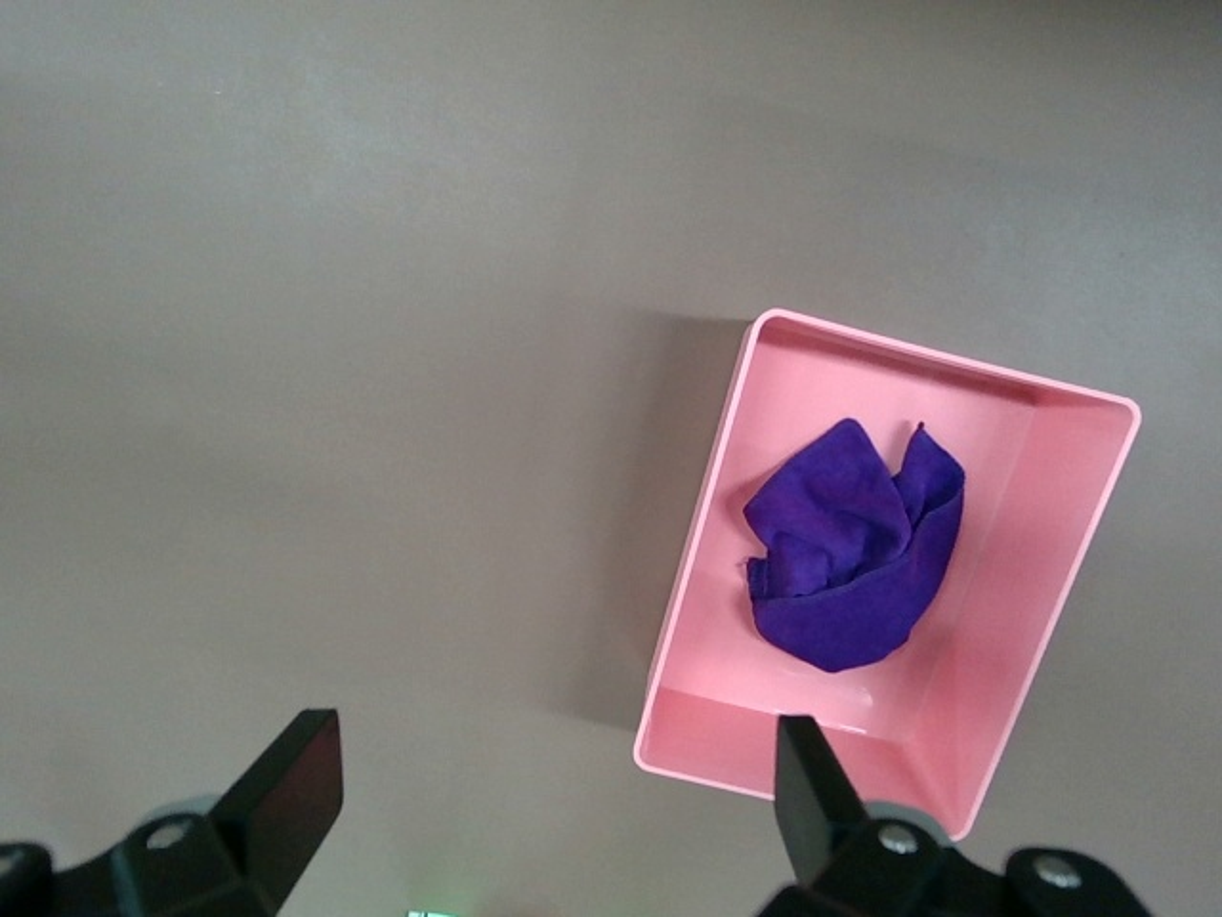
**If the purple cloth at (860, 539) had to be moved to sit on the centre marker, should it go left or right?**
left

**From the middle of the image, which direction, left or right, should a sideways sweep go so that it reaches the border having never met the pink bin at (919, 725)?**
left

